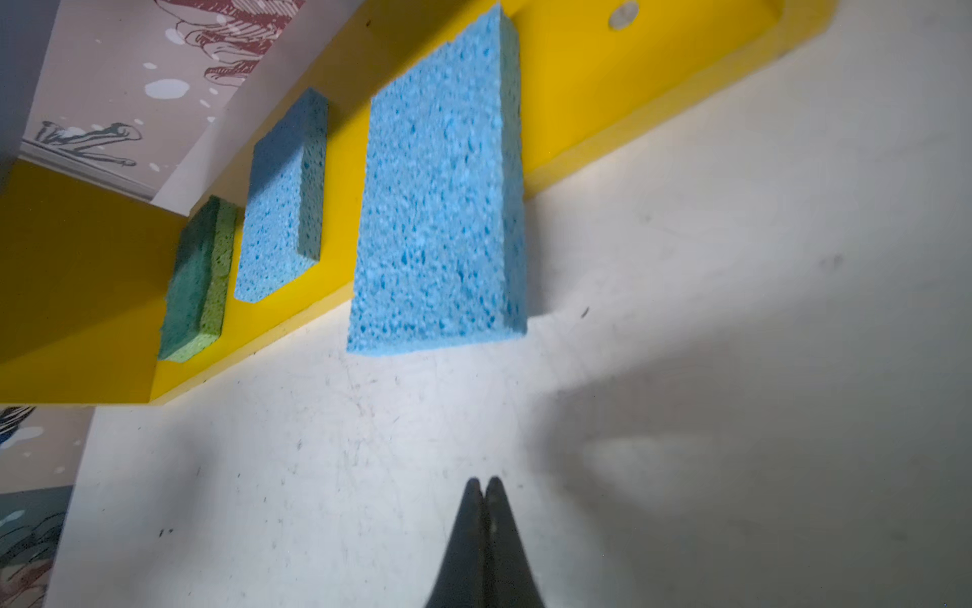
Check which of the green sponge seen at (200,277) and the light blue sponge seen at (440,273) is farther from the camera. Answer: My answer is the green sponge.
